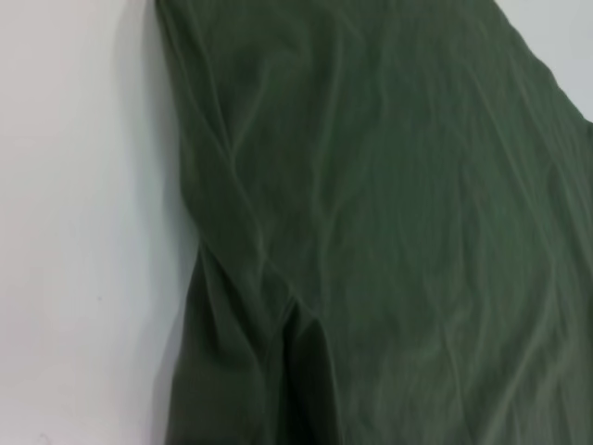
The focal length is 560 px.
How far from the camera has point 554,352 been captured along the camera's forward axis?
42.1 cm

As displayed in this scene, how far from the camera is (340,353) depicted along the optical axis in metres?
0.265

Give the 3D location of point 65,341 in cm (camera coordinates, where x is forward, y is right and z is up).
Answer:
(18.6, -7.3, -3.8)

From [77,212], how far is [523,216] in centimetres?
36.4

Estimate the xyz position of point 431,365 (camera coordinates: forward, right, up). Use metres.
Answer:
(0.312, 0.077, -0.077)

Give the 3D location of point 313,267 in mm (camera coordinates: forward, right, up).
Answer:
(271, 11, -20)

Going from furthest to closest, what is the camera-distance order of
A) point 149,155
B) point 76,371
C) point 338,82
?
point 338,82
point 149,155
point 76,371

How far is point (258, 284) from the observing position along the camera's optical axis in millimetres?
235

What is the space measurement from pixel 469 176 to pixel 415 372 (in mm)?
171

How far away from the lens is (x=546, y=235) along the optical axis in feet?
1.551

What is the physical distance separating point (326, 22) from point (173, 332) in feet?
0.706

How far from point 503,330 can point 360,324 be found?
146 millimetres

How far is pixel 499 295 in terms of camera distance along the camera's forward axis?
1.280 feet

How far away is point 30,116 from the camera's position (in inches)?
7.82

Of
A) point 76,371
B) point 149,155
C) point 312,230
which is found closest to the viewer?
point 76,371

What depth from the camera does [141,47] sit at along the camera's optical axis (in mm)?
241

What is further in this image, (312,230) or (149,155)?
(312,230)

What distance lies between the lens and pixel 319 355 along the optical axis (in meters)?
0.254

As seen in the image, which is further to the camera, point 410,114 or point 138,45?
point 410,114

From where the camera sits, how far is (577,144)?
1.929 feet

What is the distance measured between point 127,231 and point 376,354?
14.0 cm

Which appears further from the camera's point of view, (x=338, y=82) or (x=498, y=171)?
(x=498, y=171)

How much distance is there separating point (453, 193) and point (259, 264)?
199mm
